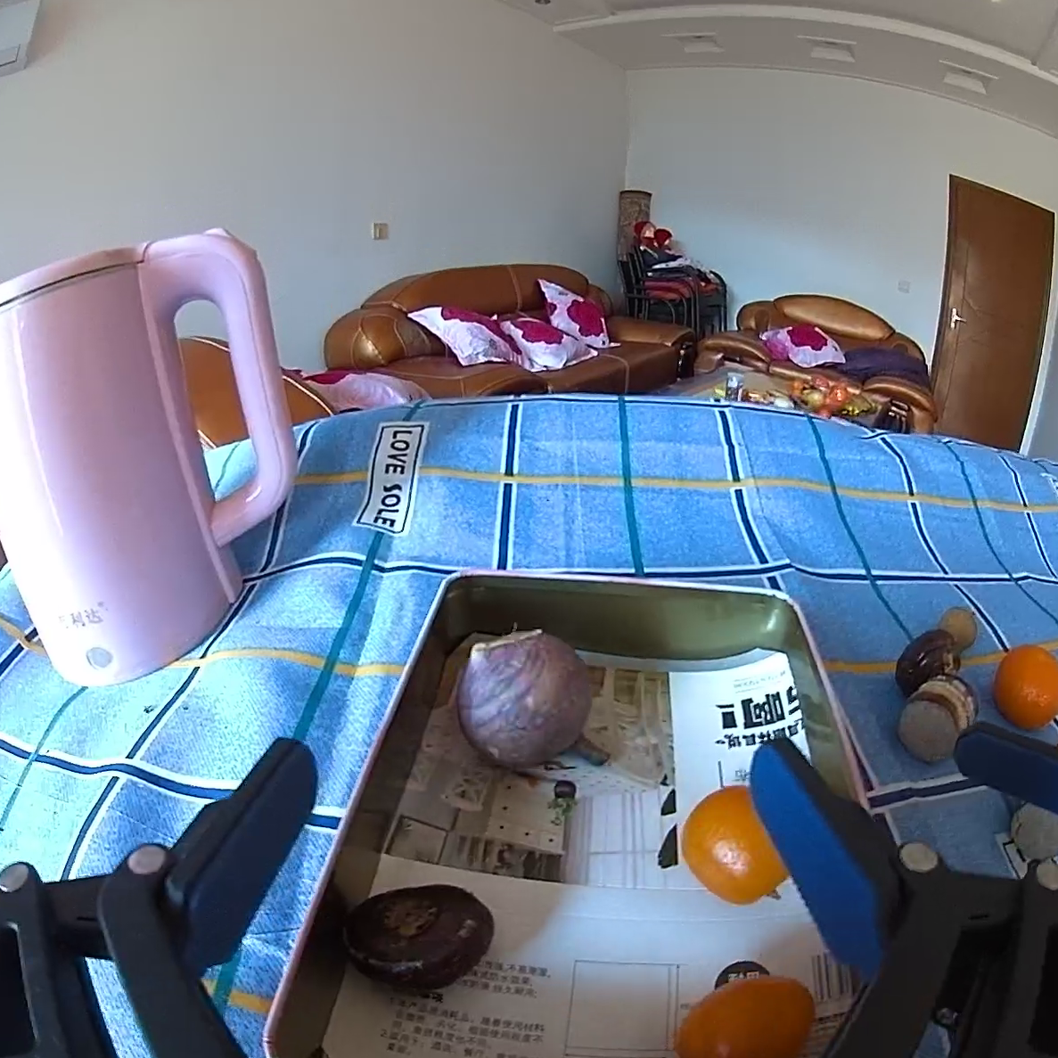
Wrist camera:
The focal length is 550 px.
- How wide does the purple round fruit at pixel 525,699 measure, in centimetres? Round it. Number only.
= 5
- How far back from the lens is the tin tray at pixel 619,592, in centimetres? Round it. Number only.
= 23
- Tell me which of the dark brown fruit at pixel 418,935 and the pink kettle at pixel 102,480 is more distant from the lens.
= pink kettle
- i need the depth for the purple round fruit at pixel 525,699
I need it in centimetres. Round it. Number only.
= 19
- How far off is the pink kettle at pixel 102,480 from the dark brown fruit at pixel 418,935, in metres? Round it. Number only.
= 0.24
